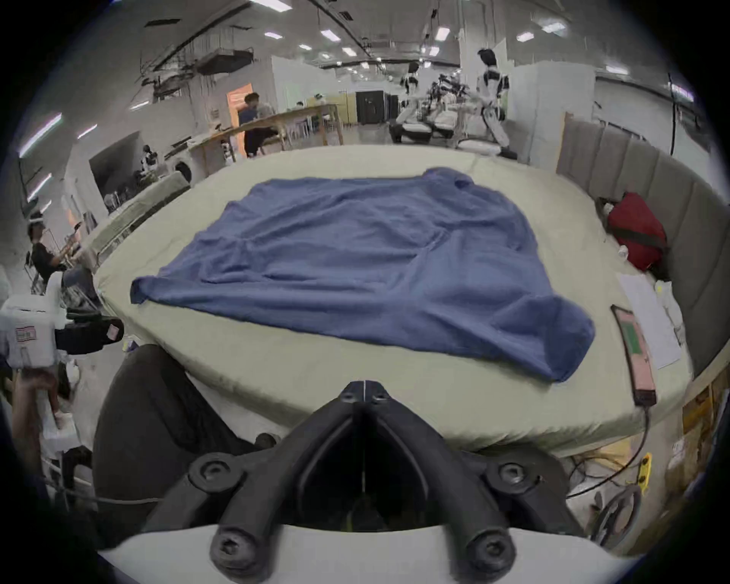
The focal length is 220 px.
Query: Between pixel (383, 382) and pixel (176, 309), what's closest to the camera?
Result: pixel (383, 382)
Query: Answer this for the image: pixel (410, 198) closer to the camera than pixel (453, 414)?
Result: no
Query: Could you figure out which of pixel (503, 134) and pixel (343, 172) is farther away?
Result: pixel (503, 134)
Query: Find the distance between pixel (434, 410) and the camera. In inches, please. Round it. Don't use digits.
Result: six inches
